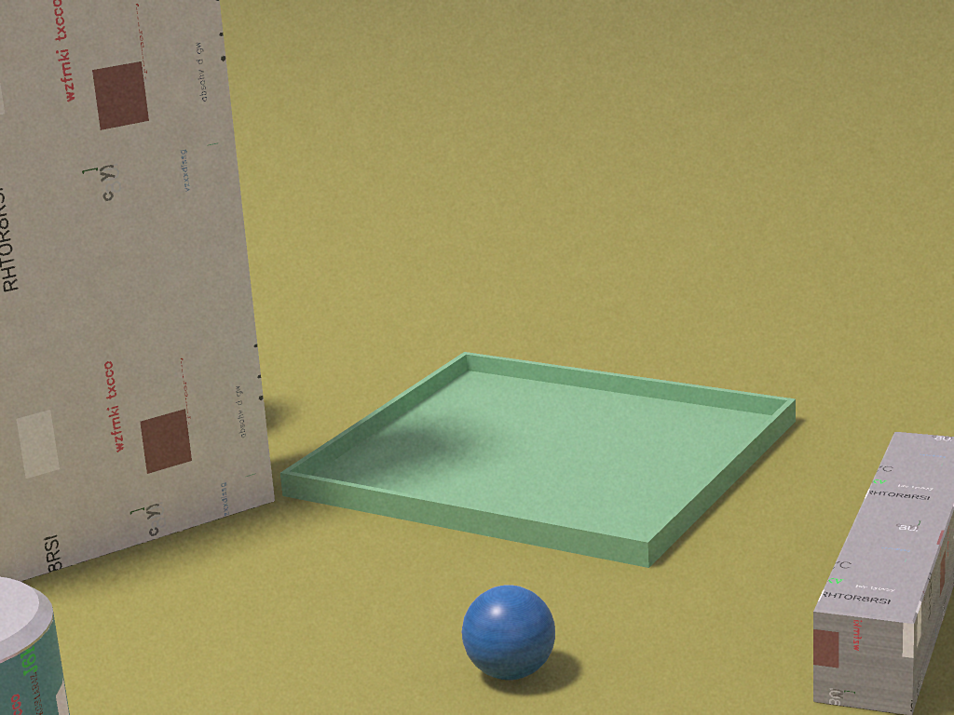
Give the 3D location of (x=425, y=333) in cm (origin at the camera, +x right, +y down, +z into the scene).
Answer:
(-3.4, -1.5, 121.4)

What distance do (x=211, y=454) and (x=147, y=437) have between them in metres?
0.038

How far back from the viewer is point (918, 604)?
74.9cm

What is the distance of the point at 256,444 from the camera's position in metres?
0.968

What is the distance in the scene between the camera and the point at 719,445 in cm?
100.9

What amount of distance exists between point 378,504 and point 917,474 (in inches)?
10.67

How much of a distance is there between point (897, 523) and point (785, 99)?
3.300 feet

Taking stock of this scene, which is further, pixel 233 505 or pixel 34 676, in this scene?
pixel 233 505

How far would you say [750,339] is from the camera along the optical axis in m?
1.167

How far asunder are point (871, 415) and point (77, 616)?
17.62 inches

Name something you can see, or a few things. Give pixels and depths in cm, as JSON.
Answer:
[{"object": "ball", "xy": [509, 632], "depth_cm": 77.6}]

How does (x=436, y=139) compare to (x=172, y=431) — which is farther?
(x=436, y=139)

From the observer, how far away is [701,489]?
0.933 m

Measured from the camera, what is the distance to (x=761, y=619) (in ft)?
2.734

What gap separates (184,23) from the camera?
0.884 meters

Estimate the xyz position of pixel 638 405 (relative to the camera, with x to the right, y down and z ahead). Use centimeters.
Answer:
(9.2, 2.7, 106.9)

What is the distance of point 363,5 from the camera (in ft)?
7.870

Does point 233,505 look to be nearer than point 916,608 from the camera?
No
